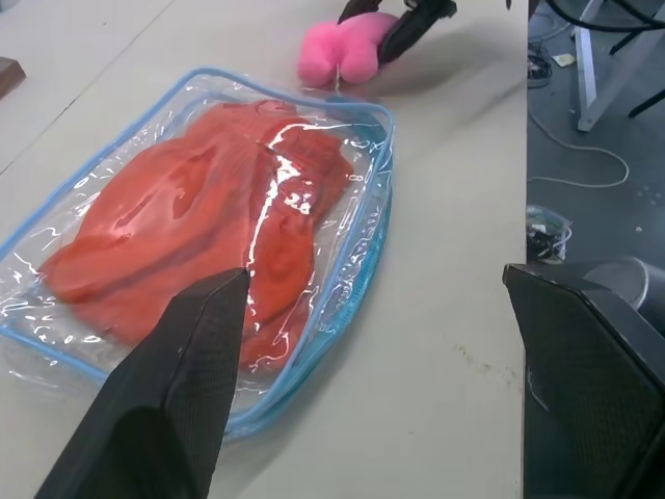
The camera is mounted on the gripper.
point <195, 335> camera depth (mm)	66
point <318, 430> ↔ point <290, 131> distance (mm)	190
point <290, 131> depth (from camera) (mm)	281
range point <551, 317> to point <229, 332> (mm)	64
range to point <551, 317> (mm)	80
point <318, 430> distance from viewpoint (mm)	212
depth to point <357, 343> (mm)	239
